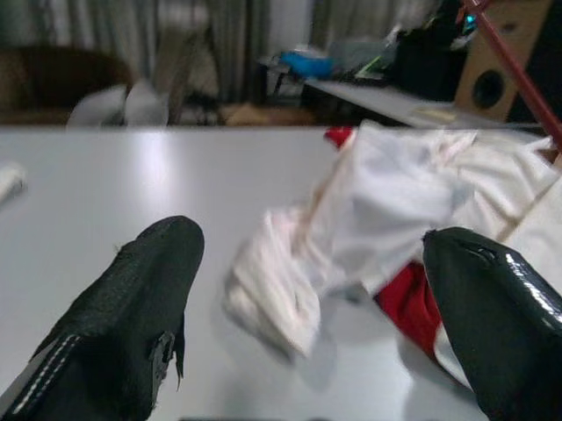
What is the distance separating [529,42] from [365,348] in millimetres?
1061

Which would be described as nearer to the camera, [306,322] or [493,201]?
[306,322]

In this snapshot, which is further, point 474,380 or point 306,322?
point 306,322

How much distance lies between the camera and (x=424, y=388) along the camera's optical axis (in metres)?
0.24

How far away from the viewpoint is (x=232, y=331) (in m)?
0.27

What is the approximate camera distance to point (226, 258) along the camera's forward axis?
0.34 meters

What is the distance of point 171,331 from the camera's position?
0.08 m

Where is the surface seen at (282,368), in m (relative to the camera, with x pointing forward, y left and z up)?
(0.241, 0.000, -0.105)

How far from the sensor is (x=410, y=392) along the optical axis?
9.18 inches

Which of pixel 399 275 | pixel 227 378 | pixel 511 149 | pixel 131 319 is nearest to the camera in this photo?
pixel 131 319

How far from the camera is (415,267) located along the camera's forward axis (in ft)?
0.99

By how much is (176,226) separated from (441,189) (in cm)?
25.7

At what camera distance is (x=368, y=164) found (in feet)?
0.96

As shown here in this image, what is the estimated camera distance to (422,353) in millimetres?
262

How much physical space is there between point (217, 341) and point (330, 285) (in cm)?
9.5

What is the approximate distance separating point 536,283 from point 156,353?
0.07m

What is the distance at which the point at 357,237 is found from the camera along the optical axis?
0.29 m

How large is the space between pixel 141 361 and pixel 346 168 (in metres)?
0.26

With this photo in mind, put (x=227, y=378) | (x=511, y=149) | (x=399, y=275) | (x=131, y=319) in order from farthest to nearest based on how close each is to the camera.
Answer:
1. (x=511, y=149)
2. (x=399, y=275)
3. (x=227, y=378)
4. (x=131, y=319)

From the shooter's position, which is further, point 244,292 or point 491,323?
point 244,292

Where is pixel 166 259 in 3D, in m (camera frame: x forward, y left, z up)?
(0.076, 0.024, -0.010)

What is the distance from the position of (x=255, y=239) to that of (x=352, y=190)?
9.0cm

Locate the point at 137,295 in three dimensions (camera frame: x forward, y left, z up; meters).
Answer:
(0.064, 0.026, -0.015)
